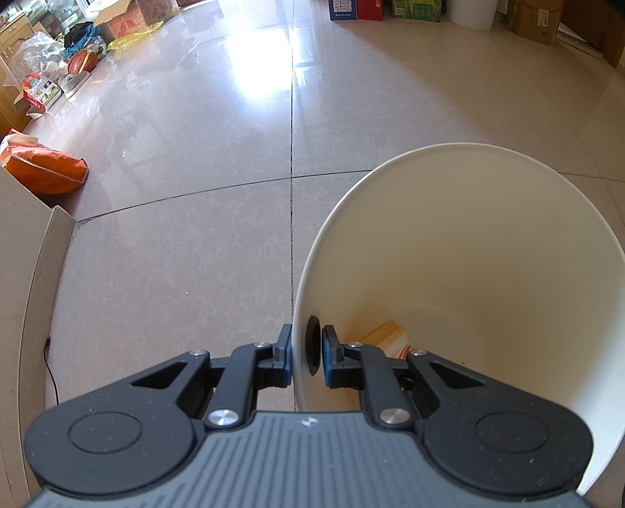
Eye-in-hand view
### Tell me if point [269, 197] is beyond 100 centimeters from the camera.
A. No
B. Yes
A.

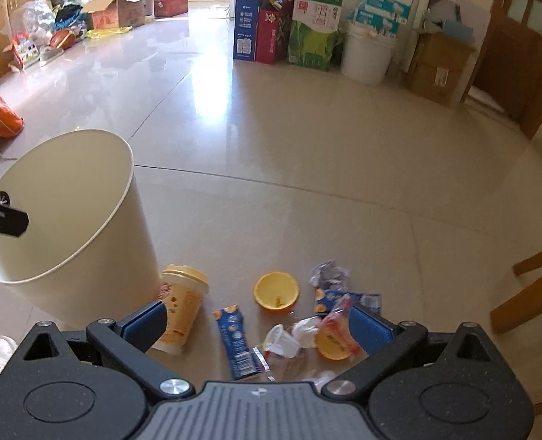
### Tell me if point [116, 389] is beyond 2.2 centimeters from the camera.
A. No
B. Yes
B.

